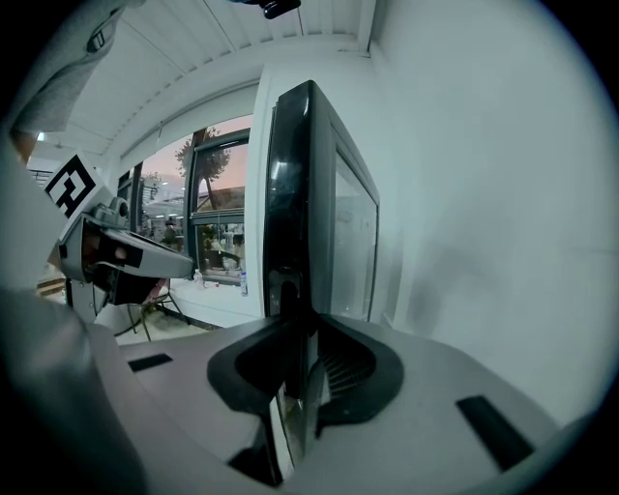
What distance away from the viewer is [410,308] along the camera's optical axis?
0.682 meters

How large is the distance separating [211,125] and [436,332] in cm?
233.9

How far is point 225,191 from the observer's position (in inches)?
49.76

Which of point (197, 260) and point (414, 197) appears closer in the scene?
point (414, 197)

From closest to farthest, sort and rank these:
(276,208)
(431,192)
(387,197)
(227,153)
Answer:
(276,208) < (431,192) < (387,197) < (227,153)

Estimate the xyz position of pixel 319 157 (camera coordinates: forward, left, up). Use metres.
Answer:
(0.112, -0.007, 0.074)

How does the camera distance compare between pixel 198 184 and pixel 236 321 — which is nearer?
pixel 236 321

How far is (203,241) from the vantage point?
4.495 feet

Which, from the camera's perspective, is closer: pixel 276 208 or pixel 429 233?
pixel 276 208

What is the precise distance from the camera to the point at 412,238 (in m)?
0.695

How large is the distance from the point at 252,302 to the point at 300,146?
1.111 m

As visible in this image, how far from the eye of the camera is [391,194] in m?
0.816

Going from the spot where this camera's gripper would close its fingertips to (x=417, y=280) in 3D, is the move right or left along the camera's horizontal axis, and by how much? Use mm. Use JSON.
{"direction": "right", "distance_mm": 561}

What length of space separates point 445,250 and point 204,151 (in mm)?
2140

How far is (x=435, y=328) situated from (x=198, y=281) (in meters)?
1.706

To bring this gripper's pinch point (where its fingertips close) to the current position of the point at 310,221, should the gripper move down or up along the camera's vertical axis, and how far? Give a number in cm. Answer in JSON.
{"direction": "up", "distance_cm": 7.1}

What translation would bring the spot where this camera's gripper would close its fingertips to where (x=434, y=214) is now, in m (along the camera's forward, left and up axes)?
(0.432, -0.565, 0.195)

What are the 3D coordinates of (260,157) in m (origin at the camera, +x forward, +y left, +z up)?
(0.902, 0.349, 0.616)

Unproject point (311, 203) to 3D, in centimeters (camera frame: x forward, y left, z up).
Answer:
(11.1, -0.1, 3.2)

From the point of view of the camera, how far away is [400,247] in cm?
76.2

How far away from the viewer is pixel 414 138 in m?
0.595

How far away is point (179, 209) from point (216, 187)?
23.71 inches

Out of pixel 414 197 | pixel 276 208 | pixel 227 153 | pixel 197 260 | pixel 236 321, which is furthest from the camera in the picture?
pixel 197 260

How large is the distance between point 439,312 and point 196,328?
1.774 m

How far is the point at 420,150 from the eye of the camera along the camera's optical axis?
572mm

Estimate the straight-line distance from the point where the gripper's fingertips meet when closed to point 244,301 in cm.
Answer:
117.1

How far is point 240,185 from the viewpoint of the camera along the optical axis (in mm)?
1233
